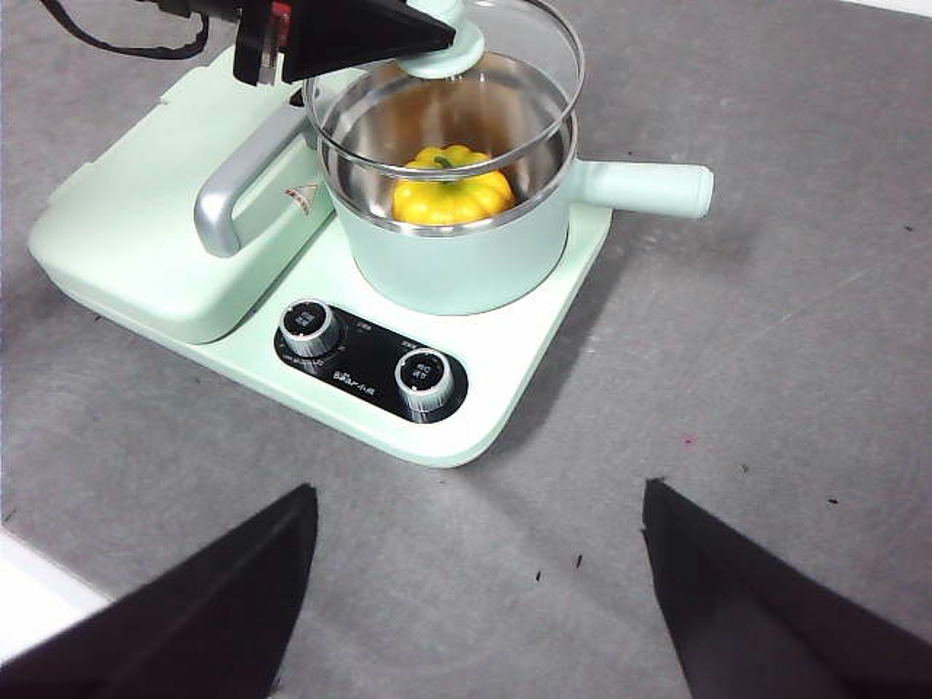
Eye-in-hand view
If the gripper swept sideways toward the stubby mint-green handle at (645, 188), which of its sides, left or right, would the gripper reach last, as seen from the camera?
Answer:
Right
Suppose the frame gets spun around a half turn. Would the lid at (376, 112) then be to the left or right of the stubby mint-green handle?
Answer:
Right
